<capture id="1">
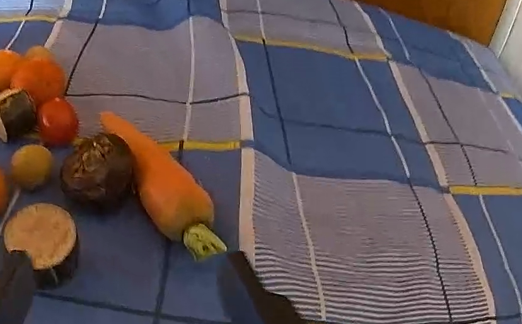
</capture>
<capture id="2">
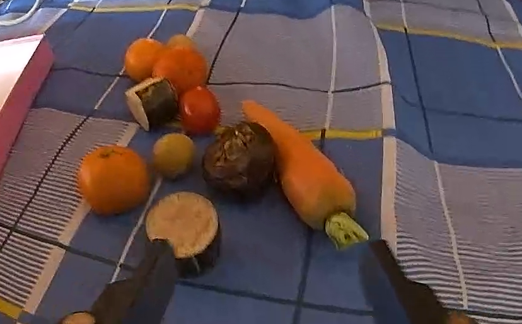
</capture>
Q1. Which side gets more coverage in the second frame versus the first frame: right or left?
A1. left

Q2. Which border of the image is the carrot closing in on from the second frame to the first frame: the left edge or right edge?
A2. left edge

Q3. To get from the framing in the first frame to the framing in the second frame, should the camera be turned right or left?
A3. left

